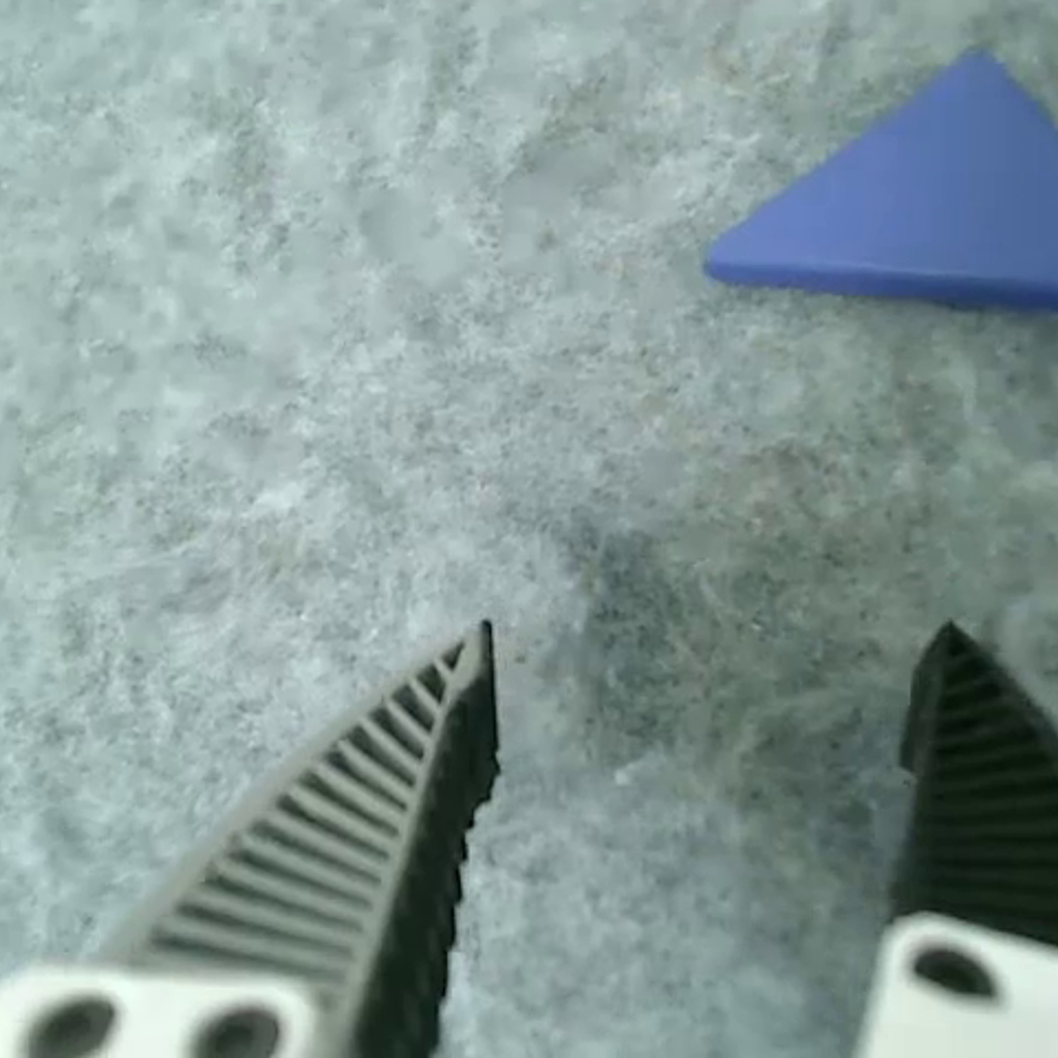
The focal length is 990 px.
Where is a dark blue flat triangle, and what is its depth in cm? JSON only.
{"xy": [955, 199], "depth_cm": 12.8}
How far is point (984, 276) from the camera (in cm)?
12.6
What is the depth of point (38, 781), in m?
0.171
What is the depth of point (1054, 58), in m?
0.134
